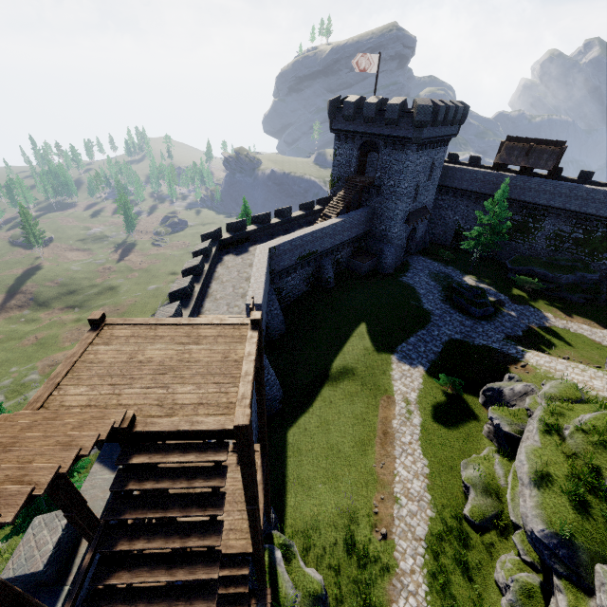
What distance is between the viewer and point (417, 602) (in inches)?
487

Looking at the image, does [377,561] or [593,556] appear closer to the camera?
[593,556]

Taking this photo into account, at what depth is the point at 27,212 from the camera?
75688 millimetres

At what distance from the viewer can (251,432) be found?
5.55m

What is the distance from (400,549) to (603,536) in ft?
24.7

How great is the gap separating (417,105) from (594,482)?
29293 millimetres

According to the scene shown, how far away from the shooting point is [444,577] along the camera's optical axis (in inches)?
514

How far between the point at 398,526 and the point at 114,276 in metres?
83.2

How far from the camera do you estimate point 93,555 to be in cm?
442

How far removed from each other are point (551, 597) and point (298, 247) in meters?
24.8

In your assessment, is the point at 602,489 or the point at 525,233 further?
the point at 525,233

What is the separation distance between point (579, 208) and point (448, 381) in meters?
28.7

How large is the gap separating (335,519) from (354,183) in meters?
30.3

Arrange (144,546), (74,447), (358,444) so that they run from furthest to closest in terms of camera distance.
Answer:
(358,444)
(144,546)
(74,447)

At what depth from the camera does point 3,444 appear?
421 cm

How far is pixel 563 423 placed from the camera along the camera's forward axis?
14.2 metres

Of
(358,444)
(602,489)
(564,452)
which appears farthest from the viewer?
(358,444)

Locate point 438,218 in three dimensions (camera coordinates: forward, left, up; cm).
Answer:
(4459, -1986, 1247)

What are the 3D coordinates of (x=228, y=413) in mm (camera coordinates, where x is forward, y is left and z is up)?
(5582, 1387, -2032)

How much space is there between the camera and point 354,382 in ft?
76.3

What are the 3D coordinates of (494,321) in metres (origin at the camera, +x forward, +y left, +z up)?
(28.42, -17.90, -1.64)

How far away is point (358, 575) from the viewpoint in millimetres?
13570

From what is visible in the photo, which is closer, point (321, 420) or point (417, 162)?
point (321, 420)
